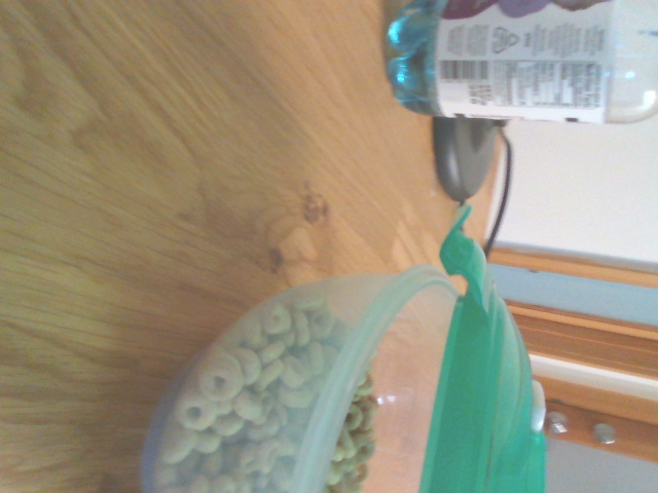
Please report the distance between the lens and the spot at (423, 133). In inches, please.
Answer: Around 17.6 in.
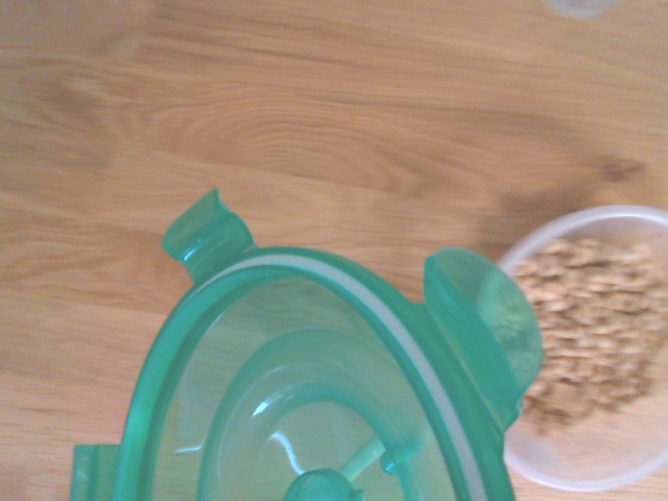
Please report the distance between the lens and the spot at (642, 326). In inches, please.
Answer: Around 16.2 in.
